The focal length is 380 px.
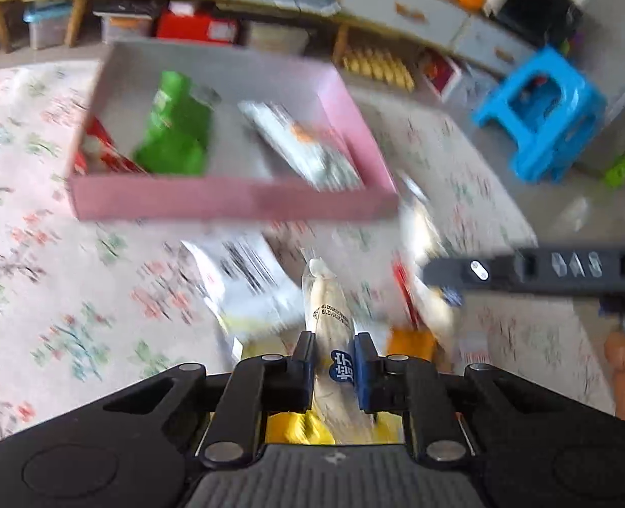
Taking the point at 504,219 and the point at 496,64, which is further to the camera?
the point at 496,64

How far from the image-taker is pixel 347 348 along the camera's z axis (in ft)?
0.444

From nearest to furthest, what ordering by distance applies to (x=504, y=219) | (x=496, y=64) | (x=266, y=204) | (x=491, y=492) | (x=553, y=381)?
1. (x=491, y=492)
2. (x=266, y=204)
3. (x=553, y=381)
4. (x=504, y=219)
5. (x=496, y=64)

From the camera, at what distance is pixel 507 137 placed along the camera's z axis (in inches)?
52.43

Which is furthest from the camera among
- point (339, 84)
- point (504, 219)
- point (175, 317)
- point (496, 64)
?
point (496, 64)

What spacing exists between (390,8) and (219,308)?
1.088 metres

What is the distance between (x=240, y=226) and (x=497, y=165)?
1154mm

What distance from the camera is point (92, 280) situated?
0.203m

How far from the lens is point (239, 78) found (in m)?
0.357

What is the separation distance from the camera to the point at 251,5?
0.847 metres

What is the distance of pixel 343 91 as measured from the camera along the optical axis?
0.359 metres

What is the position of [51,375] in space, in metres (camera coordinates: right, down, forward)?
(-0.145, 0.066, 0.163)

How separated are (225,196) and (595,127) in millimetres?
1476

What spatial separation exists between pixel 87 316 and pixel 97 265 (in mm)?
34

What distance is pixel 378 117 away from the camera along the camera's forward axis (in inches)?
16.72

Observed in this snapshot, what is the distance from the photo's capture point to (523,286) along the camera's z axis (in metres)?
0.126

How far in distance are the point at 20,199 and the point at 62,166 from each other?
0.043 m

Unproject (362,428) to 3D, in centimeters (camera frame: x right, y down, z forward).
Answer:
(1.7, 6.2, 12.4)

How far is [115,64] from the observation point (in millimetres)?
289

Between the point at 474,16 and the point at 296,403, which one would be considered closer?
the point at 296,403

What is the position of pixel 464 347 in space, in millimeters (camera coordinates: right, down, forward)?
(118, 74, 273)

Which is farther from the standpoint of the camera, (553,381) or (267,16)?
(267,16)

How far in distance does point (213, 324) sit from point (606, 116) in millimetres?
1887
